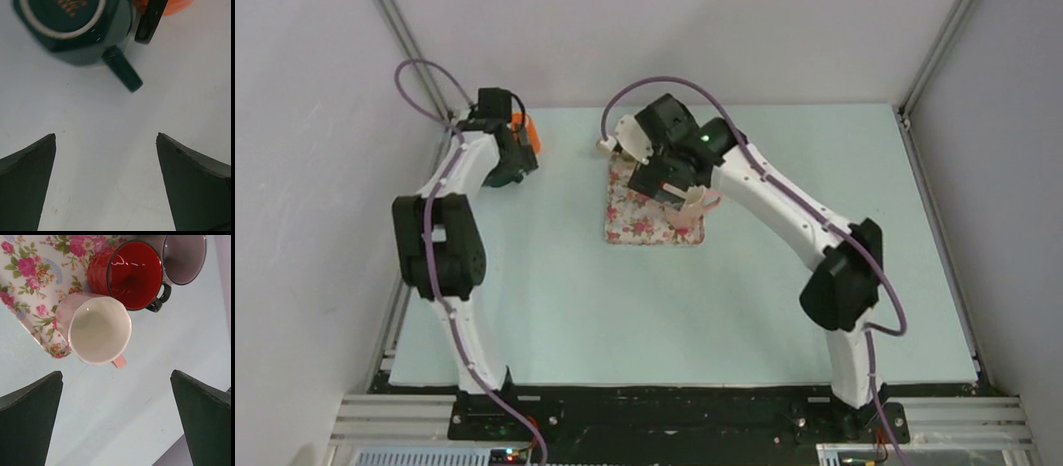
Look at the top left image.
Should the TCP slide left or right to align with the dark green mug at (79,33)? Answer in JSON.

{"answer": "left"}

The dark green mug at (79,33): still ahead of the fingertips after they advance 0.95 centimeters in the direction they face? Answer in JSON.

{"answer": true}

